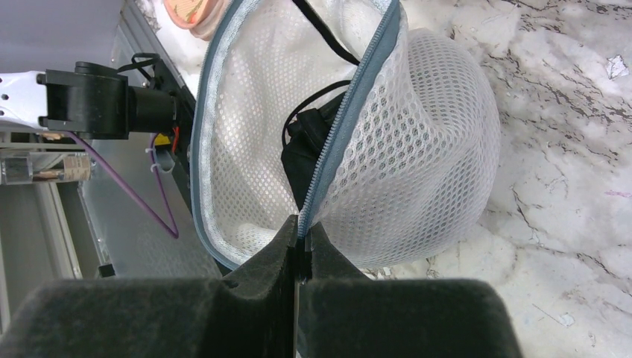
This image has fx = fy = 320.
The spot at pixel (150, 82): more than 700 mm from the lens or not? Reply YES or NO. NO.
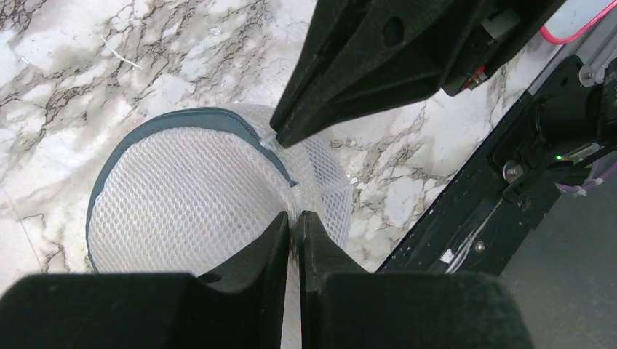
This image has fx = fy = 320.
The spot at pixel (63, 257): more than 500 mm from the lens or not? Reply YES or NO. NO.
